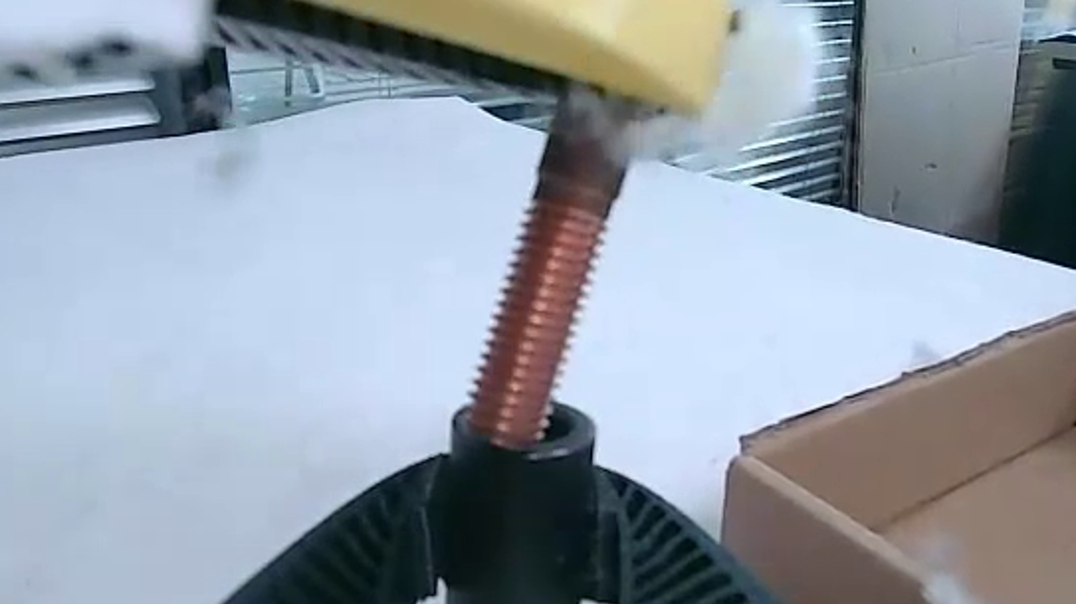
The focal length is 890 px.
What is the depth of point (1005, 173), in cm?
134.1
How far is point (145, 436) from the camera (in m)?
0.257
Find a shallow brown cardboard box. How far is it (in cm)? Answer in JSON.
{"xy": [1011, 450], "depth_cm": 25.5}
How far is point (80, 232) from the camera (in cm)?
40.7
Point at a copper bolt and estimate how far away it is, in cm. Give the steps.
Location: (581, 177)
Opposite edges: (497, 442), (594, 132)
Size in the image = √((594 − 497)² + (442 − 132)²) = 325 px
Actual size ≈ 3.7 cm
Distance = focal length × actual size / size in the image = 890 × 3.7 / 325 = 10.1 cm
